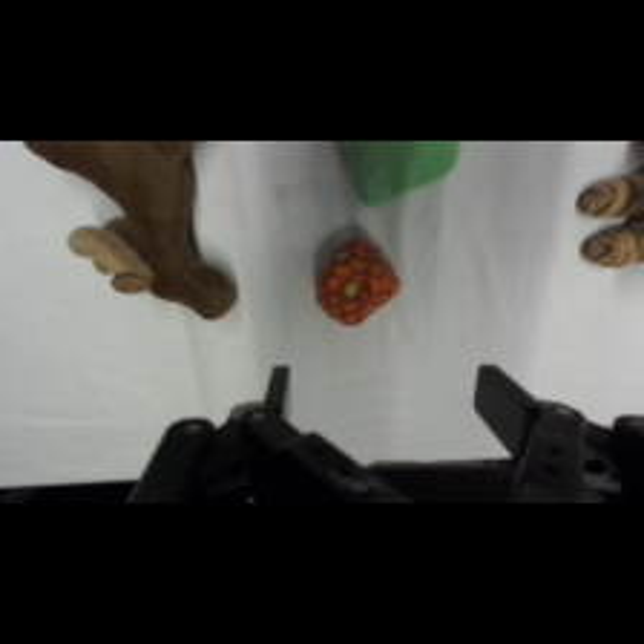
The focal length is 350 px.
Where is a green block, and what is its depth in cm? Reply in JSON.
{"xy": [380, 171], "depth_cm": 24.7}
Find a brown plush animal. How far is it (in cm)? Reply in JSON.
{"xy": [153, 245], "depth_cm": 25.5}
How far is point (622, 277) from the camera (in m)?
0.30
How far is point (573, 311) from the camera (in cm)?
31.8
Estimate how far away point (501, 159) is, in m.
0.27
